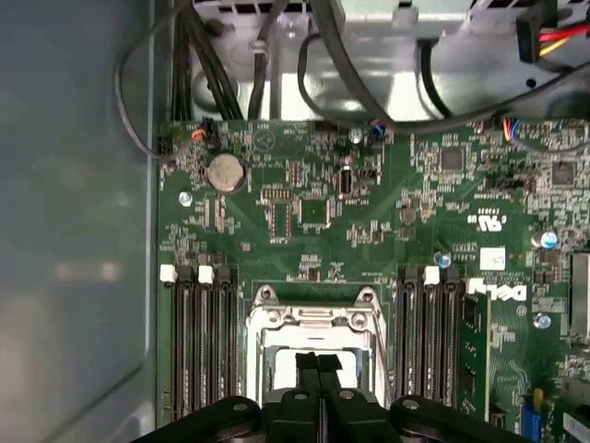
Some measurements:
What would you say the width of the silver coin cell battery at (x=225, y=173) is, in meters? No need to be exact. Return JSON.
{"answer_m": 0.02}
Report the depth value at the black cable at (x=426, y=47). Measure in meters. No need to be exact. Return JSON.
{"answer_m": 0.20}
